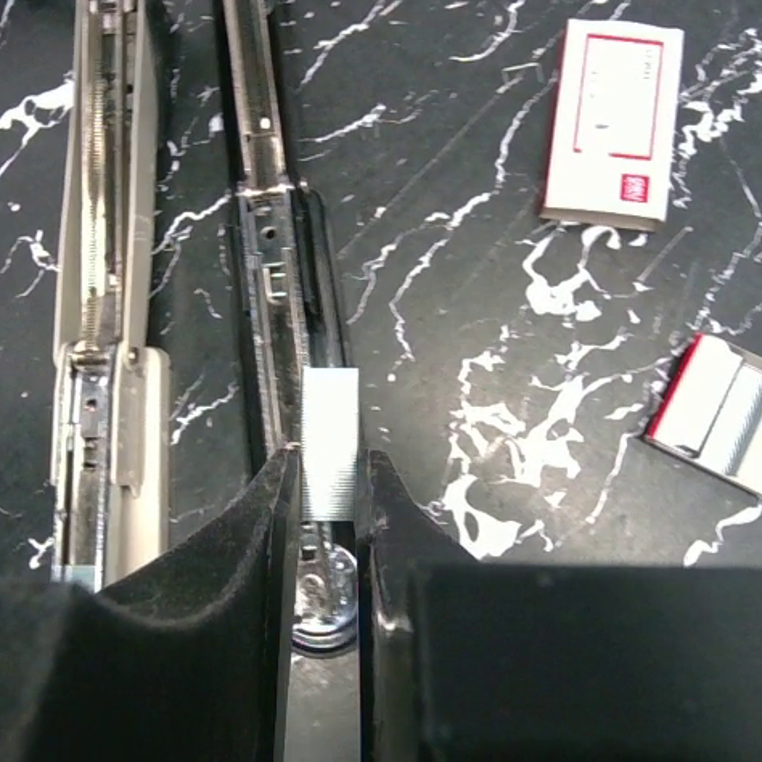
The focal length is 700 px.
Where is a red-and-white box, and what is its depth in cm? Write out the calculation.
Pixel: (622, 55)
Endpoints: (554, 115), (674, 131)
Size in pixels = sqrt((674 - 554)**2 + (131 - 115)**2) = 121 px
Physical size ~ 4.0 cm
Depth = focal length * physical size / size in pixels = 700 * 4.0 / 121 = 23.1 cm
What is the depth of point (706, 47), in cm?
24.4
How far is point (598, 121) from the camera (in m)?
0.233
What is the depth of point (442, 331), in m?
0.239
